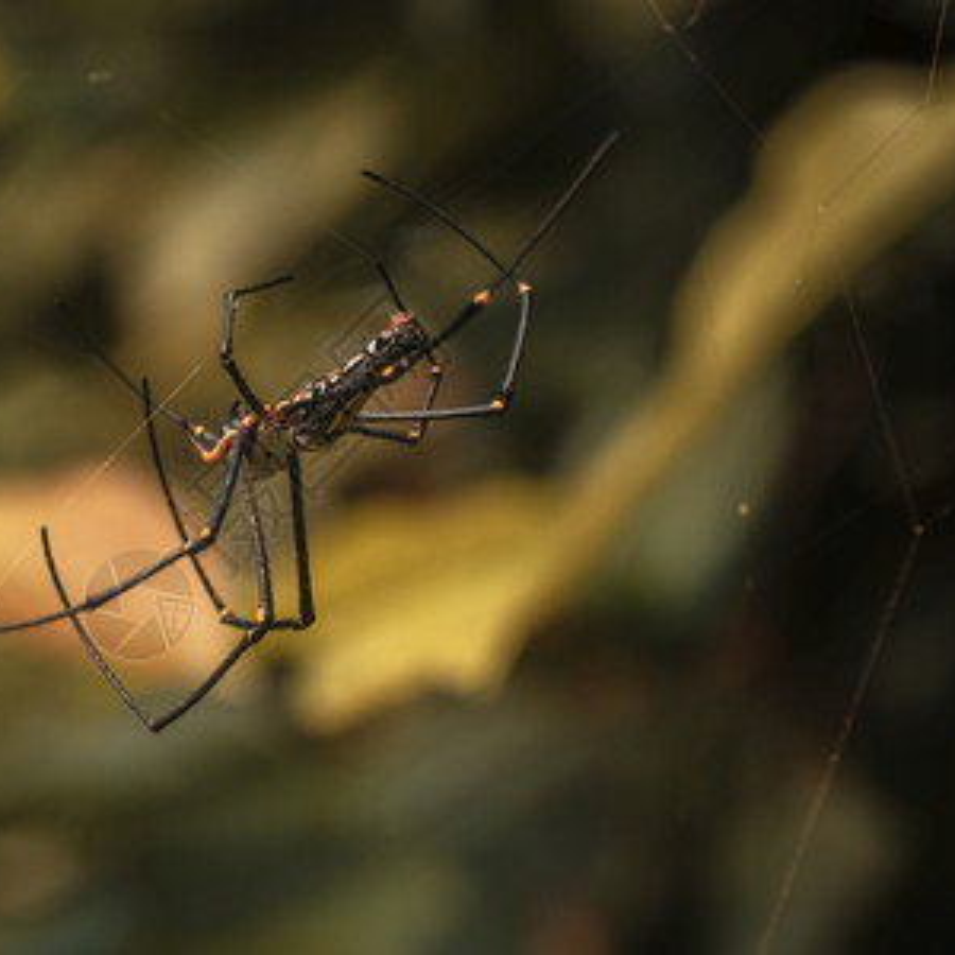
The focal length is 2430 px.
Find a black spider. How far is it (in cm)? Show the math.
Position in the image: (288, 440)
Edges: (84, 644), (612, 141)
Size in pixels = √((612 - 84)² + (644 - 141)²) = 729 px
Actual size ≈ 11.0 cm
Distance from the camera = focal length · actual size / size in pixels = 2430 · 11.0 / 729 = 36.7 cm
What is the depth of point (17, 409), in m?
0.478
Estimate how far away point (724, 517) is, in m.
0.379
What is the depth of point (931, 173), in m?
0.339
